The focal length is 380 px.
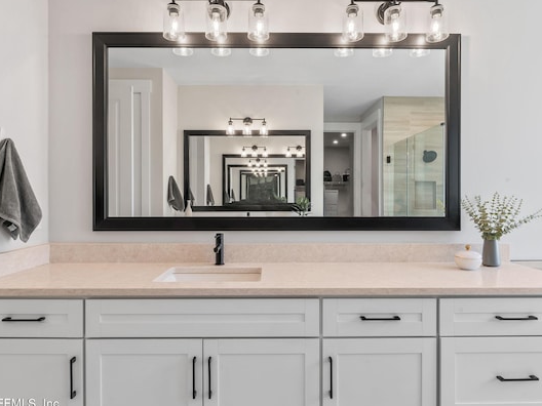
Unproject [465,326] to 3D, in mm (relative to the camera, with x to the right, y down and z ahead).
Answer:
(760, 484, 1479)

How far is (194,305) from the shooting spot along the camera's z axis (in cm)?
148

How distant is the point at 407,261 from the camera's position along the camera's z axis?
2045mm

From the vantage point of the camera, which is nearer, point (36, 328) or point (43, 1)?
point (36, 328)

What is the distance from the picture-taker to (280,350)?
4.82ft

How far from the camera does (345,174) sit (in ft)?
6.73

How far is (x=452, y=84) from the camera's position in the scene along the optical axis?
6.74ft

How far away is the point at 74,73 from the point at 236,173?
103 cm

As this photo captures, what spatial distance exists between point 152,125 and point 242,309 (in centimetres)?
114

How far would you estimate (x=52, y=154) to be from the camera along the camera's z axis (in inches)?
81.1

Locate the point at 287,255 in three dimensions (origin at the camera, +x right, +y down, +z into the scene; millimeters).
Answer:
(92, 287, 2061)

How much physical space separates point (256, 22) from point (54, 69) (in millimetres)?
1112

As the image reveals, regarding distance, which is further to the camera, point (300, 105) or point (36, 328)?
point (300, 105)

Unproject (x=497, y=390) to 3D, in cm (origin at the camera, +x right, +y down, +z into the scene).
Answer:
(89, 73, 148)

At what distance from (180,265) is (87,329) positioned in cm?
60

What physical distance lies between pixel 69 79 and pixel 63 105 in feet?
0.47

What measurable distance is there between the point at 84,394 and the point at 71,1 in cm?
195

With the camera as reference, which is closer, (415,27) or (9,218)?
(9,218)

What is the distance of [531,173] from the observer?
81.8 inches

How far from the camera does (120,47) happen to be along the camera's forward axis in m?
2.06

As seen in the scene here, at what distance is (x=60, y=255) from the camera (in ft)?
6.70
